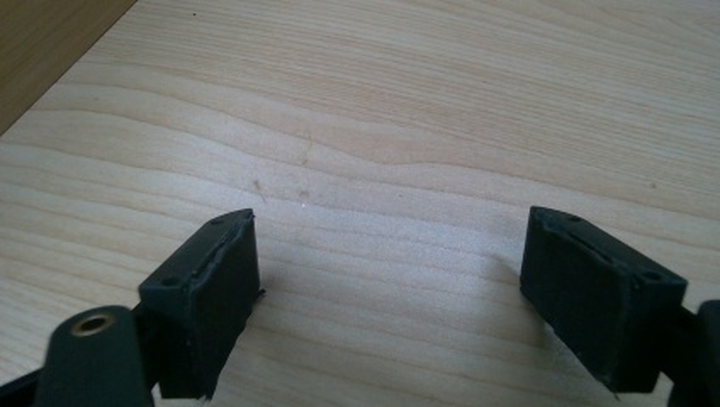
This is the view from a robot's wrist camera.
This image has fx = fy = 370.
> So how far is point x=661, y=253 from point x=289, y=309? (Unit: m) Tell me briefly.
0.110 meters
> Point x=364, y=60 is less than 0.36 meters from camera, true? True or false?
true
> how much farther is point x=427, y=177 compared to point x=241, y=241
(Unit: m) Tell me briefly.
By about 0.043 meters.
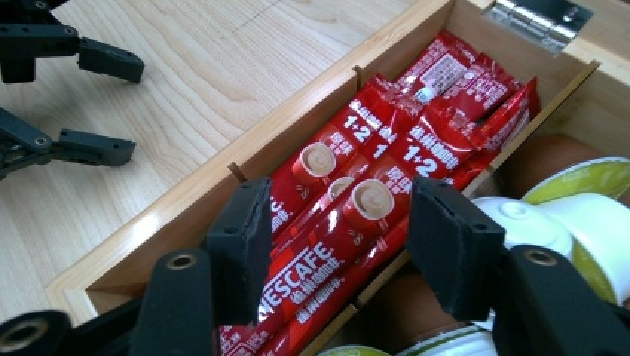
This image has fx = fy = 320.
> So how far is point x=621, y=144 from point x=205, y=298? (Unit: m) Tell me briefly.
0.180 meters
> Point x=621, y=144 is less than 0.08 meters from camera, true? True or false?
false
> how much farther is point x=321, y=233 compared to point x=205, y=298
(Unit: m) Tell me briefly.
By about 0.064 meters.
